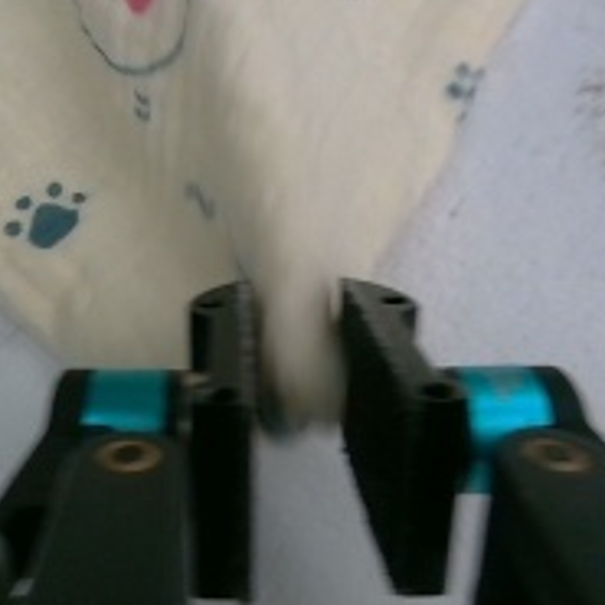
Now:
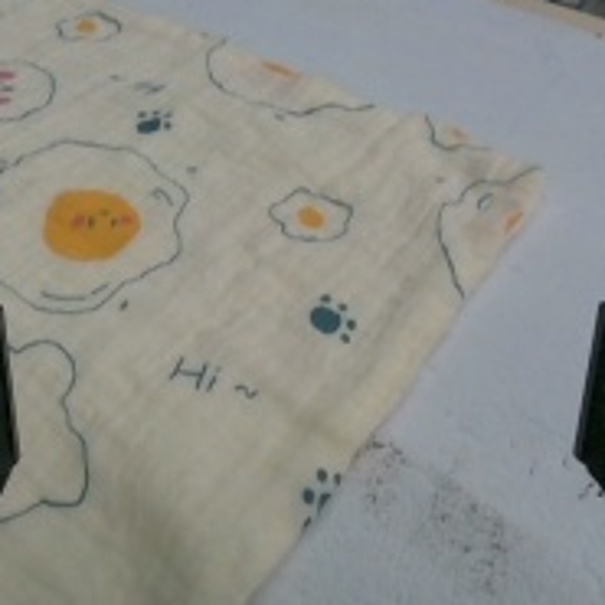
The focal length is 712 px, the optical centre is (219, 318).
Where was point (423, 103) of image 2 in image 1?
out of view
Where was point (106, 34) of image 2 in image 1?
out of view
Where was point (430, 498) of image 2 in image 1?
out of view
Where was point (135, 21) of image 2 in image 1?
out of view
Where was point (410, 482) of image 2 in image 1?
out of view
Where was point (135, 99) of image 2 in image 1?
out of view
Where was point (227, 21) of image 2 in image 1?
out of view
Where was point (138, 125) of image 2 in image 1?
out of view
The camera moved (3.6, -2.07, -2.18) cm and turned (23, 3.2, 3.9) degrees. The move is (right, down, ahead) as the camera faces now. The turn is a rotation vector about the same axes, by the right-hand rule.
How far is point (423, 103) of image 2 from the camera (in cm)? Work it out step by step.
Match in image 1: out of view, so can't triangulate
Depth ≈ 30.3 cm
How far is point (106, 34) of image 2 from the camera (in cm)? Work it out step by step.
Match in image 1: out of view, so can't triangulate
Depth ≈ 33.8 cm
